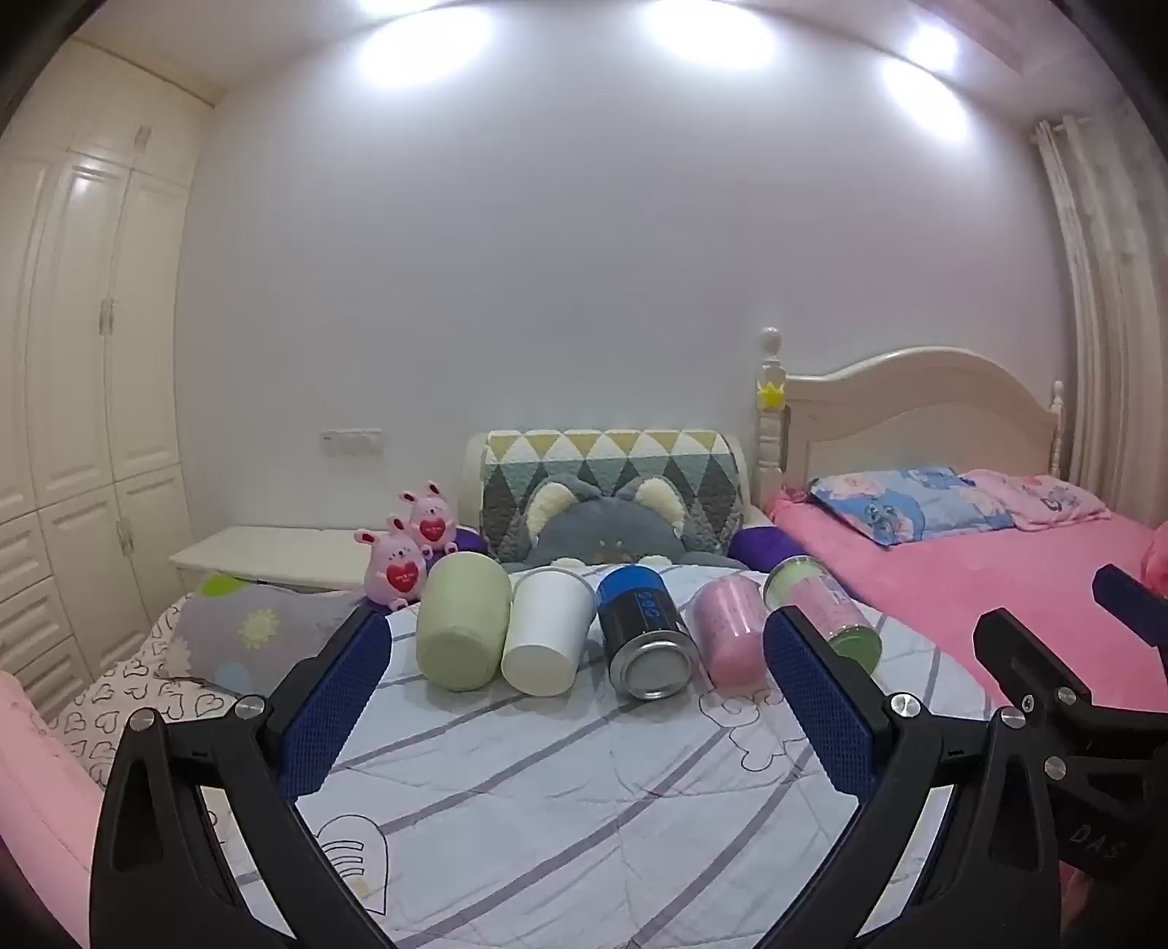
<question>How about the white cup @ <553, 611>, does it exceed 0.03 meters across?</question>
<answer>Yes</answer>
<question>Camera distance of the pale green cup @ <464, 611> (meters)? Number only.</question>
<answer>0.310</answer>
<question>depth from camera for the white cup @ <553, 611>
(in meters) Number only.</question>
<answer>0.319</answer>
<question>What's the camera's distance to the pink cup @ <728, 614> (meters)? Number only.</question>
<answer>0.306</answer>
